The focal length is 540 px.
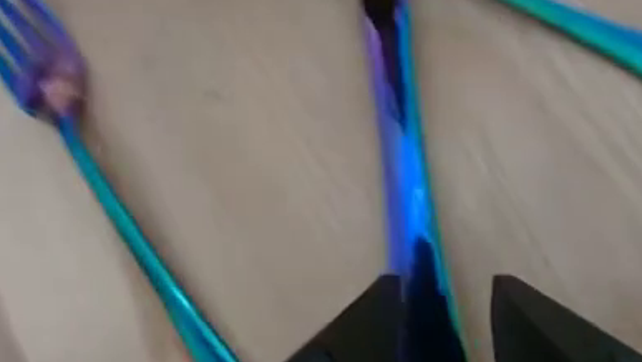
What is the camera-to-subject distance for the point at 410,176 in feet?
0.46

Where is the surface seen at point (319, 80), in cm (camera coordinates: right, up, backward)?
(0.0, 2.9, -15.9)

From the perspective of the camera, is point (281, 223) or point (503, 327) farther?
point (281, 223)

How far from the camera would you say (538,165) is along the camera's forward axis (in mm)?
139

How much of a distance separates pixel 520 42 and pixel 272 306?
0.10 m

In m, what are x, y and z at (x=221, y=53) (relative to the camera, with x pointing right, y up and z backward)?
(-0.029, 0.038, -0.168)

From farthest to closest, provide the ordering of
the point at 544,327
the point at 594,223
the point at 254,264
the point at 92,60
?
the point at 92,60 → the point at 254,264 → the point at 594,223 → the point at 544,327

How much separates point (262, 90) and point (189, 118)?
0.077ft

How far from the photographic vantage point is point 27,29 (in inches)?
7.17

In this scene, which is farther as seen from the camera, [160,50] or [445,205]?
[160,50]

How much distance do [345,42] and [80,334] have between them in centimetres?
11.3

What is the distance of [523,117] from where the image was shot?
14.2 centimetres

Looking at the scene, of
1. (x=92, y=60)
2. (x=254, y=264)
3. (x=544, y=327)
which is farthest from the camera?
(x=92, y=60)

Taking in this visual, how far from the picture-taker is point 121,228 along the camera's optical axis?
0.524 feet

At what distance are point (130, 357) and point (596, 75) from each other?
0.498ft

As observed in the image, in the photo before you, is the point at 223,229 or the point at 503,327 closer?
the point at 503,327

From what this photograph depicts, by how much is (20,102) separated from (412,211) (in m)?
0.12

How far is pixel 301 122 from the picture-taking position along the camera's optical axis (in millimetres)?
158

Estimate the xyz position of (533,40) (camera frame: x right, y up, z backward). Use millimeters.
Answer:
(60, 40, -145)

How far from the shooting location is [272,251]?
0.15 m

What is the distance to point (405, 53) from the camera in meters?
0.15

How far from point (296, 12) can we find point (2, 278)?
0.385 ft

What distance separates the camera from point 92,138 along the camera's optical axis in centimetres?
17.3
